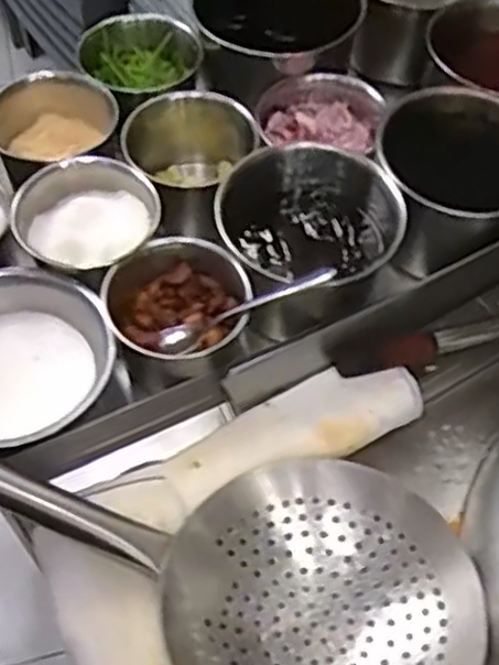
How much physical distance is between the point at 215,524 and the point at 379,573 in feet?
0.451

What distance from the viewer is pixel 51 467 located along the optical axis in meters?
0.657

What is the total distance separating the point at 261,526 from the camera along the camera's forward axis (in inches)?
24.97

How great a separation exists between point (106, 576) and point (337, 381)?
253 mm

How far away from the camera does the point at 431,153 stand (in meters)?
0.787

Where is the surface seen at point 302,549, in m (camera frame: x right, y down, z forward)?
(0.044, 0.180, 0.638)

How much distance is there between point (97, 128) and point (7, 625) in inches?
34.99

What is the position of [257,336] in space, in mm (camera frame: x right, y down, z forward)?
(7, 5, 697)

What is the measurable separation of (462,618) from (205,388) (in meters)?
0.272

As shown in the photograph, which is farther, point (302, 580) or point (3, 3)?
point (3, 3)

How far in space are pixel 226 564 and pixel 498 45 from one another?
1.868ft

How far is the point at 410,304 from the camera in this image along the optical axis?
67.5 cm

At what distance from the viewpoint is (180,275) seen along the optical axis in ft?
2.260

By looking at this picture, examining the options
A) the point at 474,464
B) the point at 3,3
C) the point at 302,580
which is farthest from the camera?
the point at 3,3

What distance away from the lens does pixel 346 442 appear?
0.670 meters

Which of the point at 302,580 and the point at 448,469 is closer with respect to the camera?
the point at 302,580

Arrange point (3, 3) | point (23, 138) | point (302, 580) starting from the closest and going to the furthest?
1. point (302, 580)
2. point (23, 138)
3. point (3, 3)

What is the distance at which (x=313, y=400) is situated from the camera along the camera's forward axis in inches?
26.58

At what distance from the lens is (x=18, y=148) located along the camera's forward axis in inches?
31.73

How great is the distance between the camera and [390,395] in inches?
26.83

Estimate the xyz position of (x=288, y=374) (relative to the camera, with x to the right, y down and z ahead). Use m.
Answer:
(0.033, 0.037, 0.673)

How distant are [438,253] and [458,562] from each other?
28.6cm

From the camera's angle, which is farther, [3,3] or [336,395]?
[3,3]
